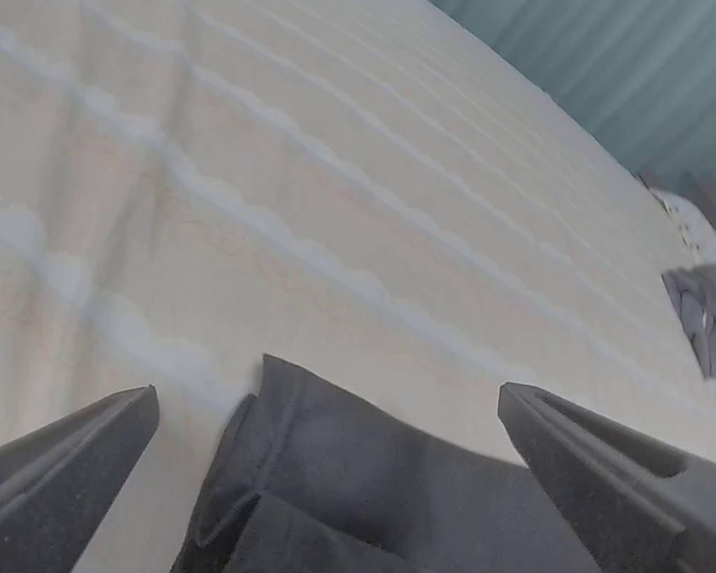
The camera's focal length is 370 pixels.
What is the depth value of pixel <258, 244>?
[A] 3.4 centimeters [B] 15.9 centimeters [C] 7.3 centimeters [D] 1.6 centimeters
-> B
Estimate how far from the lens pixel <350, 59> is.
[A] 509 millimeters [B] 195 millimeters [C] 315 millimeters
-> C
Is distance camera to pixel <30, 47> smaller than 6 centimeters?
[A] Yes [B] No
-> B
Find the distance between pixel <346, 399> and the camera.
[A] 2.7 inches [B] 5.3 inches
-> B
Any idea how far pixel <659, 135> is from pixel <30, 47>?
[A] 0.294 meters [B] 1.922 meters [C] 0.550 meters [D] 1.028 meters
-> B
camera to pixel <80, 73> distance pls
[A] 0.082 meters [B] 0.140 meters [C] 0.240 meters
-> B
